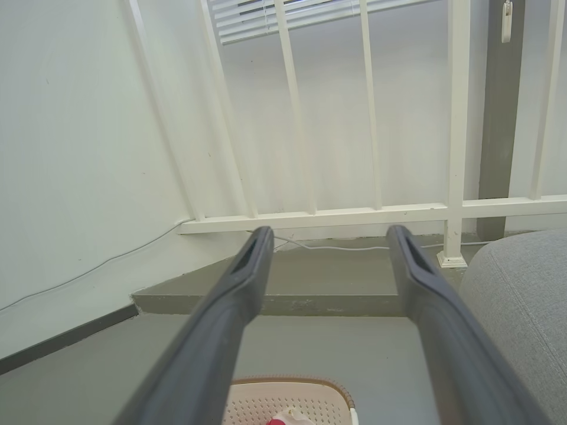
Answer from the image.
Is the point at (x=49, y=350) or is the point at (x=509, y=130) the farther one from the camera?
Probably the point at (x=49, y=350).

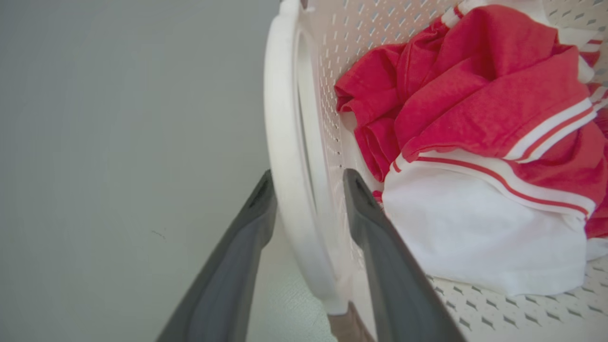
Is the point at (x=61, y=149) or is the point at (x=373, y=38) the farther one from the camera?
Probably the point at (x=61, y=149).

